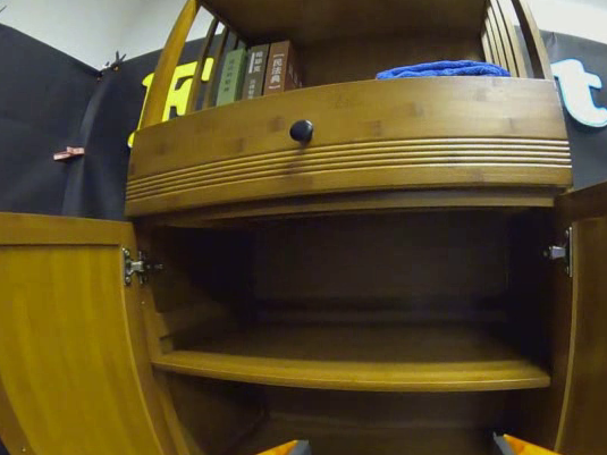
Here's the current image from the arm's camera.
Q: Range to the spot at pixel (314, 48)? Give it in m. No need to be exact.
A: 0.83
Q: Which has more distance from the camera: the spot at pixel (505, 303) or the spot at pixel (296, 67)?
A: spot at pixel (296, 67)
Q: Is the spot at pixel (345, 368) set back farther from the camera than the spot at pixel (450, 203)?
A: Yes.
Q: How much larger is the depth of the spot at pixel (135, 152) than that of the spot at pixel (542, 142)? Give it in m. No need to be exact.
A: 0.17
